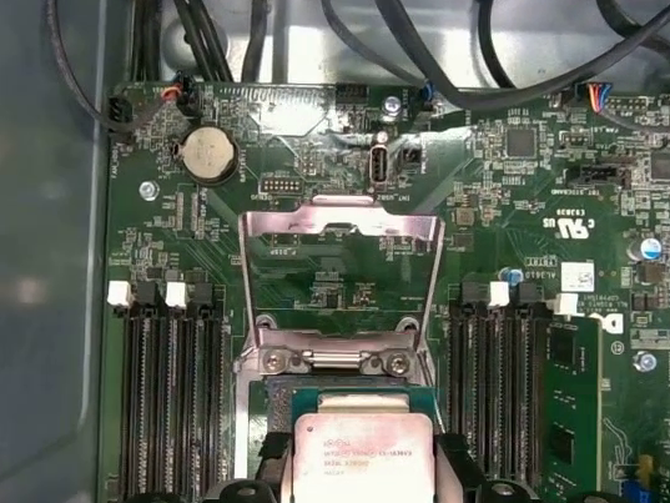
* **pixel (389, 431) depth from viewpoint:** 0.152 m
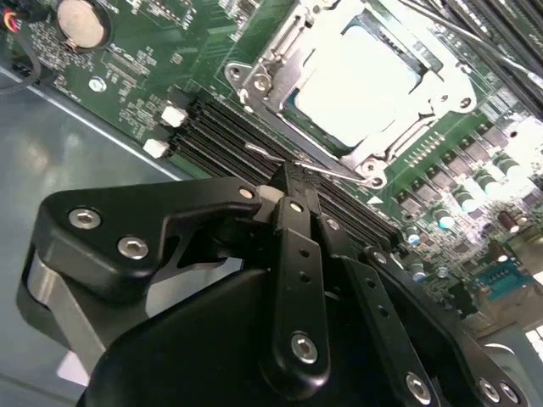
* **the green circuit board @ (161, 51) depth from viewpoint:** 0.155 m
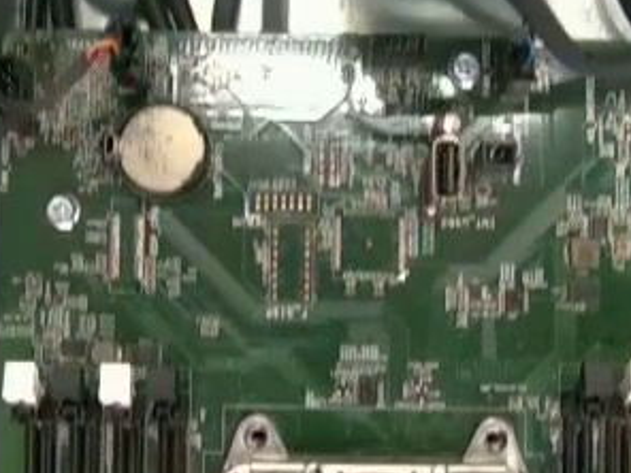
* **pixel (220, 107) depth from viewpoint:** 0.207 m
